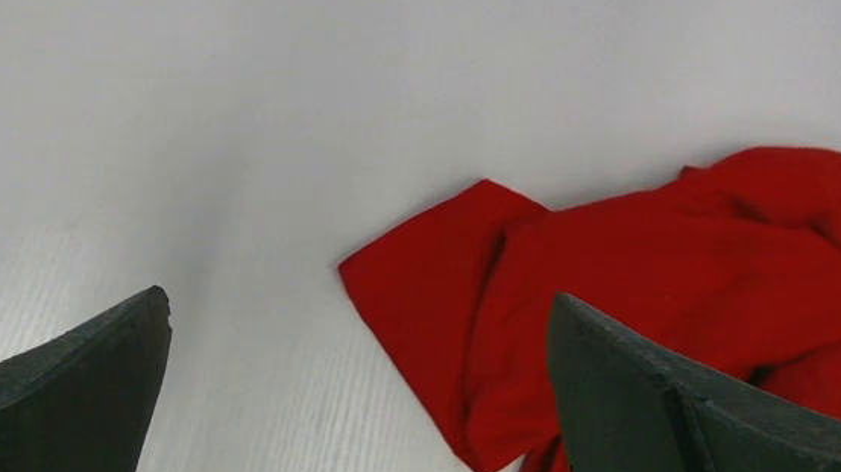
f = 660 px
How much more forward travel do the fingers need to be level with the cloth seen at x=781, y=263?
Approximately 134 mm

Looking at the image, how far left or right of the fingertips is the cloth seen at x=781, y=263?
Right 235 mm

